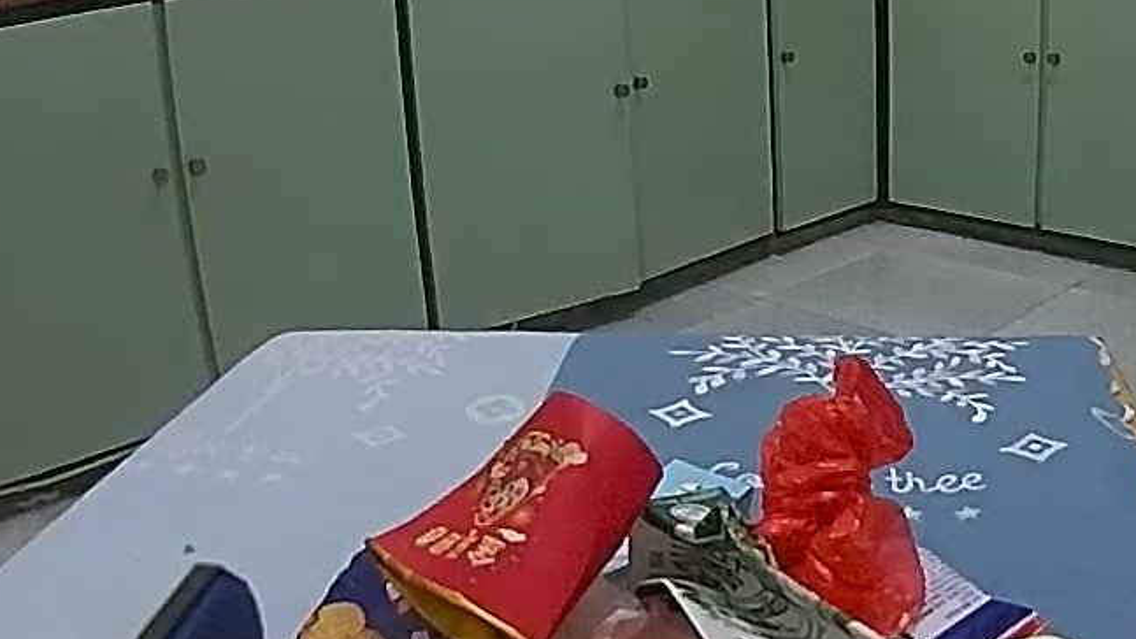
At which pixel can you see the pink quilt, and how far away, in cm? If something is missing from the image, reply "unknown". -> unknown
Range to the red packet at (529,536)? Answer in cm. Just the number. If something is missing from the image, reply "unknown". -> 31.0
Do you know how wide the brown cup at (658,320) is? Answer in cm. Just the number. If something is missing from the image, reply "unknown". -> unknown
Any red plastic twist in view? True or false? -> True
